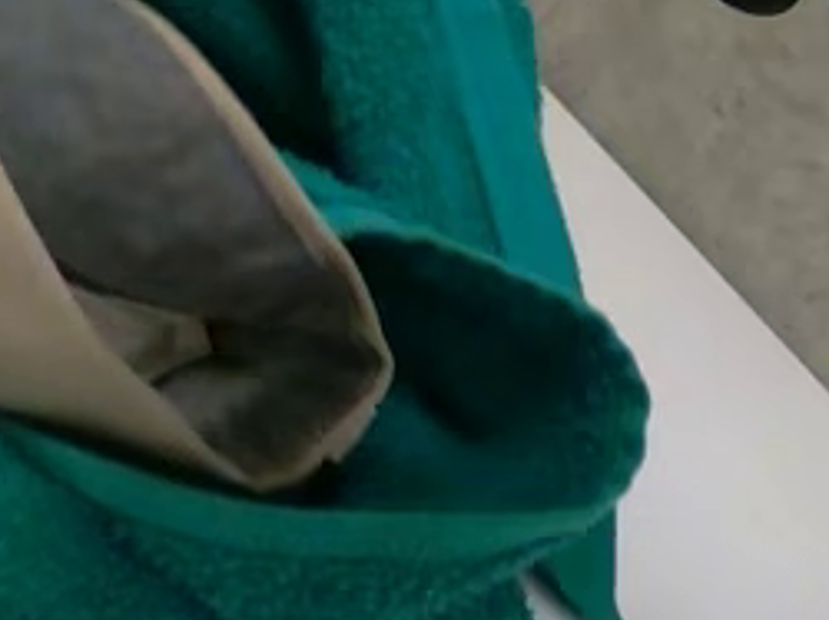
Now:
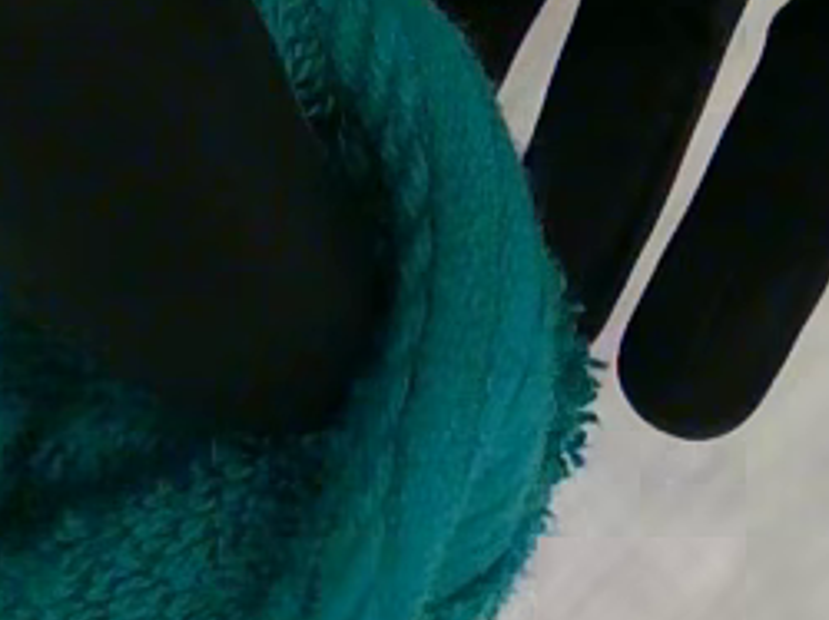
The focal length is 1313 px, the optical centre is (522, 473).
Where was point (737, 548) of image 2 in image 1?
out of view
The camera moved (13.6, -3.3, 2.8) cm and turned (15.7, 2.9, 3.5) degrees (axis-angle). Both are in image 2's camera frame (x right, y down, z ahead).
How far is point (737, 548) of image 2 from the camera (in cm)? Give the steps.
Same point in image 1: out of view, so can't triangulate
Depth by eye ≈ 58.0 cm
